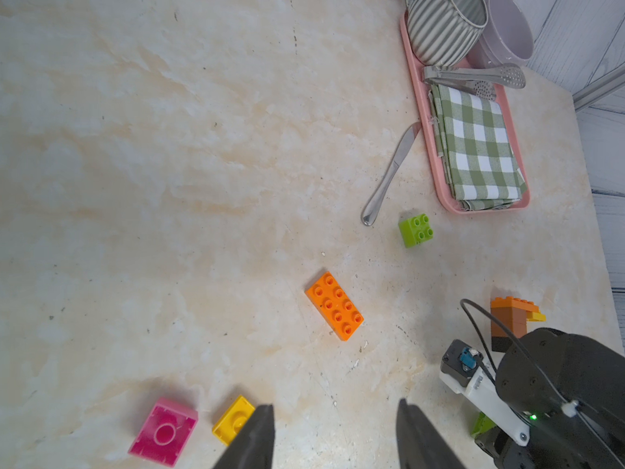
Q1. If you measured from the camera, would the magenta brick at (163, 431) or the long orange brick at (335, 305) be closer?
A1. the magenta brick

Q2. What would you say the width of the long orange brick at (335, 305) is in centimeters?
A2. 3.2 centimetres

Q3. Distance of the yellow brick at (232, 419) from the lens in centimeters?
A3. 22.1 centimetres

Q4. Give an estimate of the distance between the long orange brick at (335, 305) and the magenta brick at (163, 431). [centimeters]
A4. 16.6 centimetres

